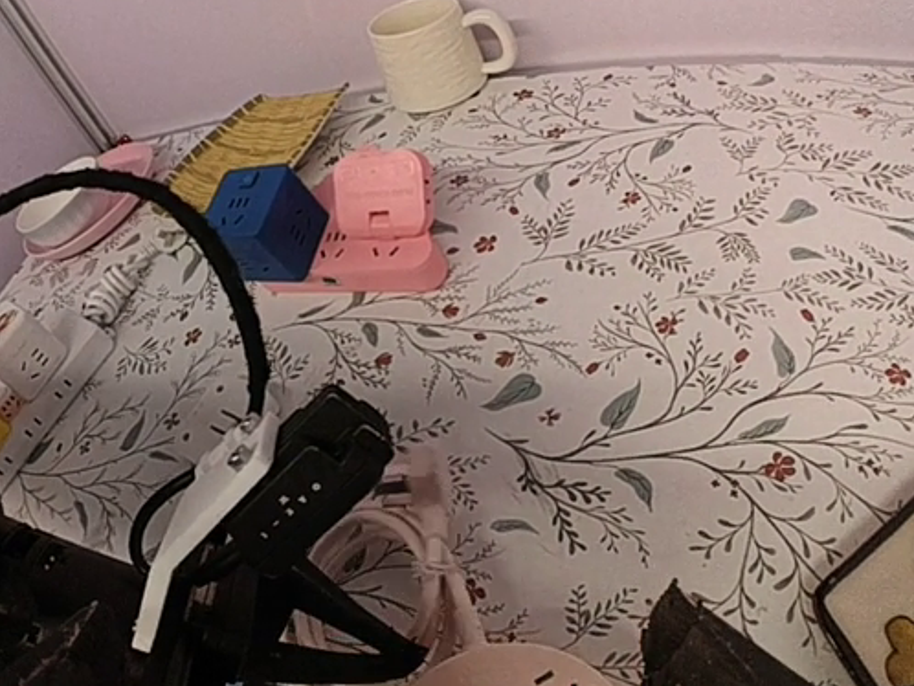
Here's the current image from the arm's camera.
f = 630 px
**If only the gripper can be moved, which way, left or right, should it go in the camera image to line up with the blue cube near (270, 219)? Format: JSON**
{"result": "left"}

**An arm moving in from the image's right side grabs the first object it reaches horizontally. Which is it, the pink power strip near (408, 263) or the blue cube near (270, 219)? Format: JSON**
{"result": "the pink power strip"}

